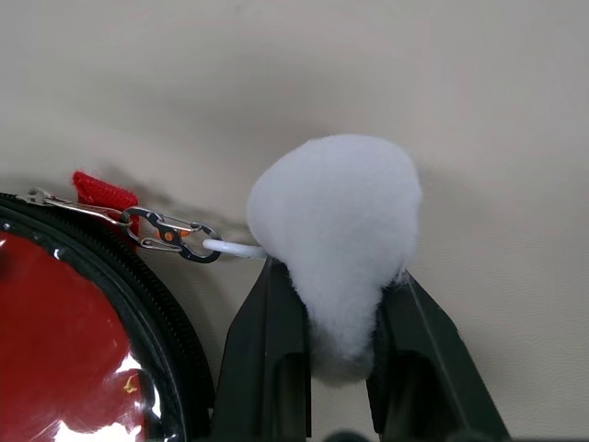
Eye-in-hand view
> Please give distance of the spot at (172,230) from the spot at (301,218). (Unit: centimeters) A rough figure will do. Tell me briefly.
About 7 cm.
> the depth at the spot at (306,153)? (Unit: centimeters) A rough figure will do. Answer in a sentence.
I'd say 7 cm.
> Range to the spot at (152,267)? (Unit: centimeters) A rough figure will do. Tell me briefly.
13 cm from the camera.
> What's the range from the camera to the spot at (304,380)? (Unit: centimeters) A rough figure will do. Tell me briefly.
Roughly 6 cm from the viewpoint.
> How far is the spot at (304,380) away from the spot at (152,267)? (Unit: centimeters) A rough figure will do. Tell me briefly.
Around 9 cm.
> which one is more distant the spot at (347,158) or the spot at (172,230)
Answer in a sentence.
I think the spot at (172,230).
